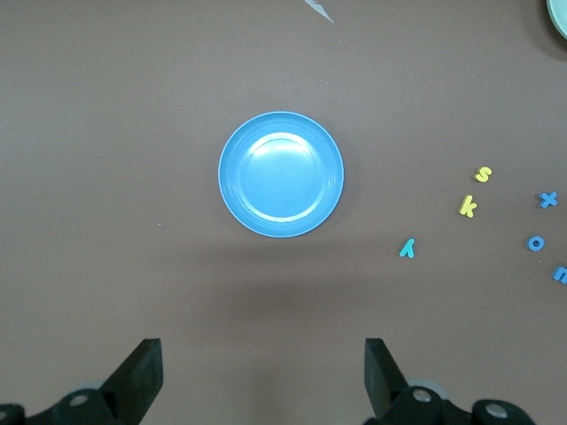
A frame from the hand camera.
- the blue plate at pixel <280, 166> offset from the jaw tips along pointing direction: 40 centimeters.
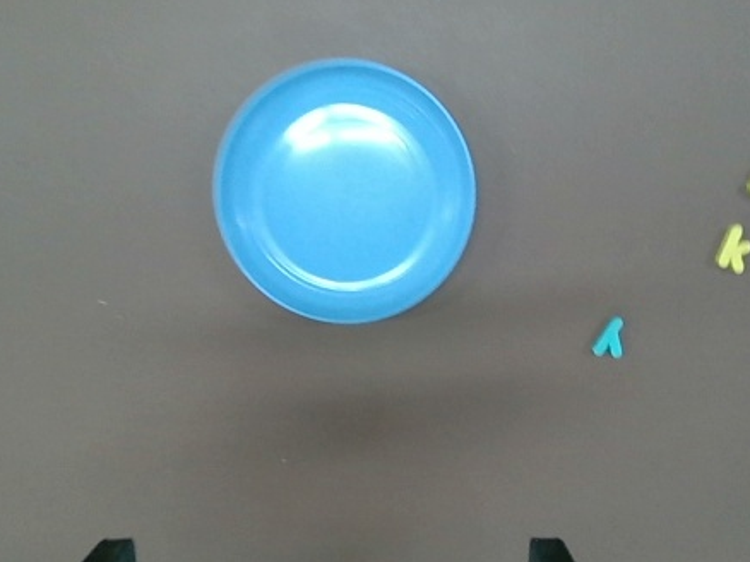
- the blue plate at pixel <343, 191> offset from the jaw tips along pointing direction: 37 centimeters.
